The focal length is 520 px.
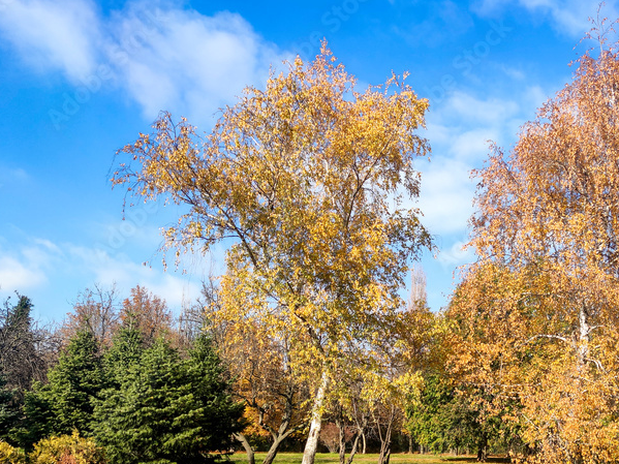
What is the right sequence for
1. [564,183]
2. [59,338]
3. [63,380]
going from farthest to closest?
1. [59,338]
2. [63,380]
3. [564,183]

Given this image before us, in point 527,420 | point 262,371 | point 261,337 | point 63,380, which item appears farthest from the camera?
point 262,371

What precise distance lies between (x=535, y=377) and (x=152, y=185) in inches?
374

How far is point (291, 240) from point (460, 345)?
15.2 ft

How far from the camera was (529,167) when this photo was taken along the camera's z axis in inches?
442

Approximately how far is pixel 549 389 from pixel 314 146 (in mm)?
8121

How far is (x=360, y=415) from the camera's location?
83.2 feet

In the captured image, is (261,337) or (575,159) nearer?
(575,159)

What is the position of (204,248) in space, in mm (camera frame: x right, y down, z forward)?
(-2399, 430, 12575)

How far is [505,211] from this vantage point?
11397 mm

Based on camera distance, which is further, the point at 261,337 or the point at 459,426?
the point at 459,426

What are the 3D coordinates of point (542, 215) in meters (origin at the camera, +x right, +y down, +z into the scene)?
(5.13, -0.38, 10.89)

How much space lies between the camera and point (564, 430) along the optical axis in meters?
8.58

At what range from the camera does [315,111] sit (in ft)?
44.8

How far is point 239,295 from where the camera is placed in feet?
39.0

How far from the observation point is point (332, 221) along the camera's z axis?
11.9 m

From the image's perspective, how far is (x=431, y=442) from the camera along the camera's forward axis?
33.0 m

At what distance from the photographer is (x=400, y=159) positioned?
13412 mm

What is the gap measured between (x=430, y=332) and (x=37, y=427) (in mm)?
12496

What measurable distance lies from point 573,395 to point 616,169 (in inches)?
195

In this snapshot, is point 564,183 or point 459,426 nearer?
point 564,183

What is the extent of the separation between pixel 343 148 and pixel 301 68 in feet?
7.43

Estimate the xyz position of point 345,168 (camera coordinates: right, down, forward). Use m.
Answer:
(0.99, -1.59, 13.49)
